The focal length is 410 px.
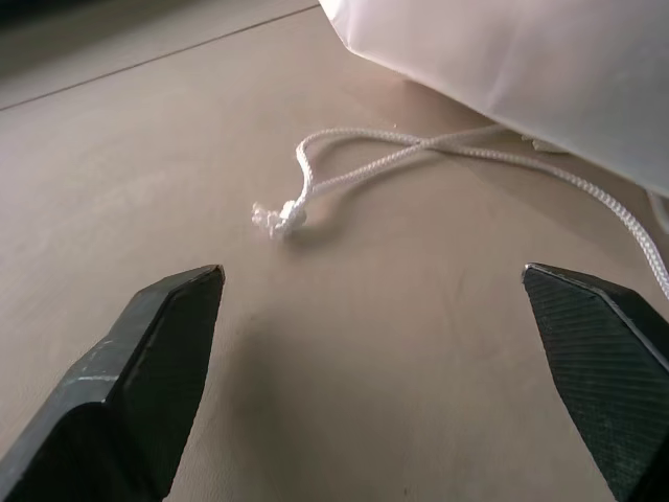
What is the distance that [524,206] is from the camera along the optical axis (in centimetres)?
14.1

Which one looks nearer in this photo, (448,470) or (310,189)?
(448,470)

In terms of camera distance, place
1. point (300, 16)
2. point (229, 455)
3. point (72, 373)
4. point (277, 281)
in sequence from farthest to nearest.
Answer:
point (300, 16), point (277, 281), point (229, 455), point (72, 373)

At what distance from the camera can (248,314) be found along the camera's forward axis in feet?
0.375

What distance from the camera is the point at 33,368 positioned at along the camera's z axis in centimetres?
10.7

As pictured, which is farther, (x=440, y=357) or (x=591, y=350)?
(x=440, y=357)

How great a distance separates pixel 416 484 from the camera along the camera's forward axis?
0.285 feet

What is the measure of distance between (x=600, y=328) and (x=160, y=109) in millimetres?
181

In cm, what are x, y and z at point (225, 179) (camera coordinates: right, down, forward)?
(-3.9, -2.6, 14.9)

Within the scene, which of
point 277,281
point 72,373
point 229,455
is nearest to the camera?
point 72,373

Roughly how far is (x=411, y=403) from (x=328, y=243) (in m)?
0.055

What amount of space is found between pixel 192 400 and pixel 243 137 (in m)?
0.114

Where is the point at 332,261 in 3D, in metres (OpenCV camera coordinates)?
(0.000, 0.003, 0.126)

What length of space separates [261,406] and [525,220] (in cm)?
10.2

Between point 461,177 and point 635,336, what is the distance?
9.6 cm

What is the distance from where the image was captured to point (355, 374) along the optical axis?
0.103 meters

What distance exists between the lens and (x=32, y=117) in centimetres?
17.7

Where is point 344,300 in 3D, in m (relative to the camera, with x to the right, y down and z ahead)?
(0.003, 0.014, 0.117)

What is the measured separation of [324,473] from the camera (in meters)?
0.087

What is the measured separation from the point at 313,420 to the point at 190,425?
28mm

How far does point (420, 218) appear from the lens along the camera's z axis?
0.454 feet

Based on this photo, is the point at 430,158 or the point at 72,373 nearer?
the point at 72,373

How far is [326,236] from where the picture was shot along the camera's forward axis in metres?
0.132
